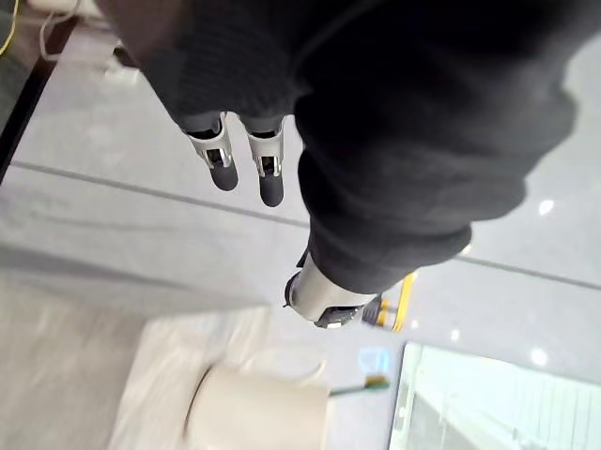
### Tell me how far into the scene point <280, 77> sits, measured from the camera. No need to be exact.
7 centimetres

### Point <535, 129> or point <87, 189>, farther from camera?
point <87, 189>

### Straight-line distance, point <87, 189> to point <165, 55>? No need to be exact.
94 centimetres

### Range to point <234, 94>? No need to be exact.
8 centimetres

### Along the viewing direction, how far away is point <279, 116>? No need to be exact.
11 centimetres

